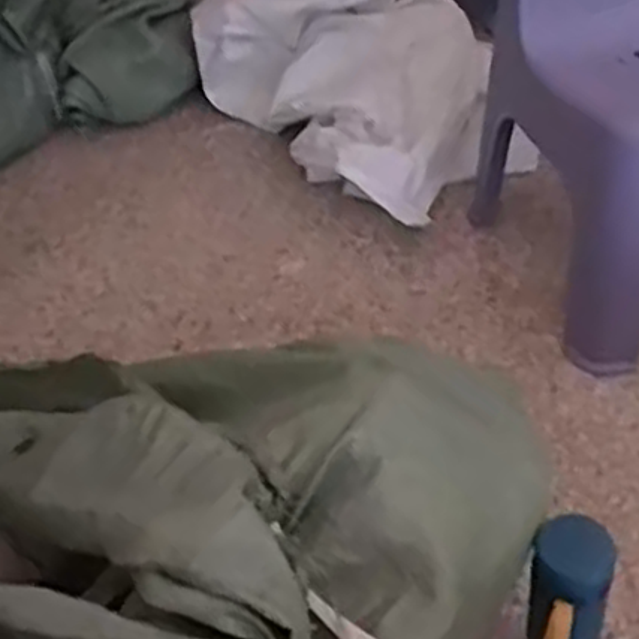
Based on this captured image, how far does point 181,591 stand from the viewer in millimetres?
626

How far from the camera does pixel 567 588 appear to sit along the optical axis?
792 mm

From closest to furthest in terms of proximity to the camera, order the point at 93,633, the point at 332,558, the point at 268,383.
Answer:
1. the point at 93,633
2. the point at 332,558
3. the point at 268,383

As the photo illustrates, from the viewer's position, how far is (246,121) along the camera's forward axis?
150.2 centimetres

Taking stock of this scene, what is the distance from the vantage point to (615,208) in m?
1.164

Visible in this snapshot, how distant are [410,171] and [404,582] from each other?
0.709 metres

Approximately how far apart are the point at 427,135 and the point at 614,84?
343mm

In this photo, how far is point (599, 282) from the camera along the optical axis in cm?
117.6

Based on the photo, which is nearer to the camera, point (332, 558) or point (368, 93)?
point (332, 558)

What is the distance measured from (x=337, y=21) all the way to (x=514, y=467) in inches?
39.07

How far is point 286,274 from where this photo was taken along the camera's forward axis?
1347 mm

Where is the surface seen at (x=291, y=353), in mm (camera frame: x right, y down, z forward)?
(-24, 29, 869)

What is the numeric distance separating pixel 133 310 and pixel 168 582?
2.201ft

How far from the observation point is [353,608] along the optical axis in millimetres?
723

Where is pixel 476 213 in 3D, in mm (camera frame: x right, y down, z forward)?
(216, -146, 1368)

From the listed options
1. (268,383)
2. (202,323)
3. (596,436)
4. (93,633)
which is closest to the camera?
(93,633)

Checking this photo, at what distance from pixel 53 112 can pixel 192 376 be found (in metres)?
0.716

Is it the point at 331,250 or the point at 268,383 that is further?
the point at 331,250

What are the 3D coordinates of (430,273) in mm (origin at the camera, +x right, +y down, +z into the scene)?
(147, -62, 1334)

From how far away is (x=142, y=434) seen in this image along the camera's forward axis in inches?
27.82

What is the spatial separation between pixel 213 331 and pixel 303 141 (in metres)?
0.345

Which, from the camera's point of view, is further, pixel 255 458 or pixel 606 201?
pixel 606 201

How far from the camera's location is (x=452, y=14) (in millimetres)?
1528
